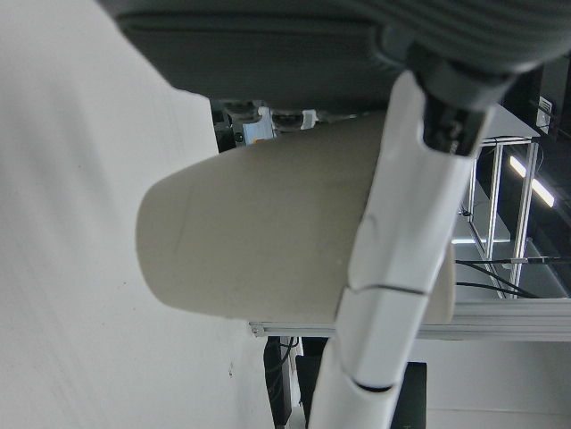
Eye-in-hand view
Prompt: What distance separates point (269, 86) from the camera? (Unit: cm) Roughly is fine. Spell it out.
Response: Nine centimetres

Prompt: Identify whichever of point (252, 290) and point (118, 221) lies farther from the camera.
Response: Point (118, 221)

Prompt: Which is farther out, point (168, 271) or point (53, 99)?
Response: Point (53, 99)

Prompt: whether point (70, 399) is farther from the viewer than point (426, 55)
(yes/no)
Response: Yes

